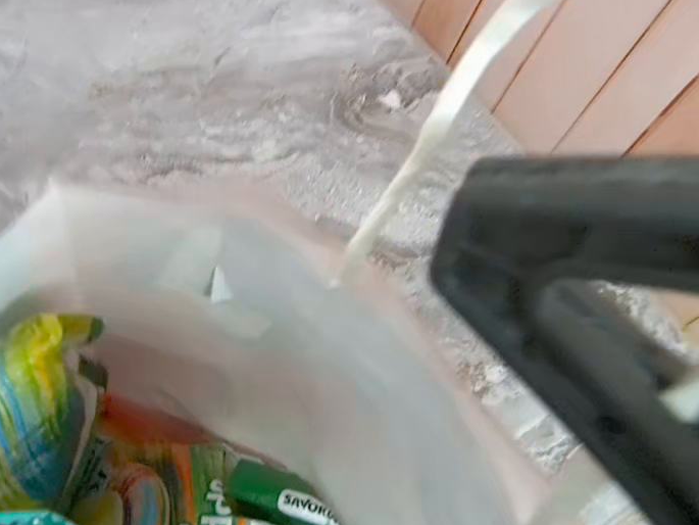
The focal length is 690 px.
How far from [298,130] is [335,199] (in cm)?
6.5

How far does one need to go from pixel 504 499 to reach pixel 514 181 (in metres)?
0.08

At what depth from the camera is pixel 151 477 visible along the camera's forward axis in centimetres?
22.6

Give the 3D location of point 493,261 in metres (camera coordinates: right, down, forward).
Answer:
(0.018, 0.000, 0.088)

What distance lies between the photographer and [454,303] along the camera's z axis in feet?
0.30

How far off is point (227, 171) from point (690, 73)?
365 mm

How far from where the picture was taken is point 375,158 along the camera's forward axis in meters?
0.55

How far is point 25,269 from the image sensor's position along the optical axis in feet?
0.51

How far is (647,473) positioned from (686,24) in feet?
1.75

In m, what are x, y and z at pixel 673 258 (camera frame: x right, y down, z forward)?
(0.035, 0.000, 0.078)

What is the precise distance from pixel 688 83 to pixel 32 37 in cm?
50.7

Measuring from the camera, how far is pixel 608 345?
9.1 cm

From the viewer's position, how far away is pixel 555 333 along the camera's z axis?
0.289 ft

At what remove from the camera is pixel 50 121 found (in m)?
0.47

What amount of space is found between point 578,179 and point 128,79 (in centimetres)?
48.7

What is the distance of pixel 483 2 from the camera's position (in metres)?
0.65

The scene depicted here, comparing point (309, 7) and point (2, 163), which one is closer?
point (2, 163)

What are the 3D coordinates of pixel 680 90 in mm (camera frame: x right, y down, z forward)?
(259, -127, 560)

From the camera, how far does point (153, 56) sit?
20.87 inches
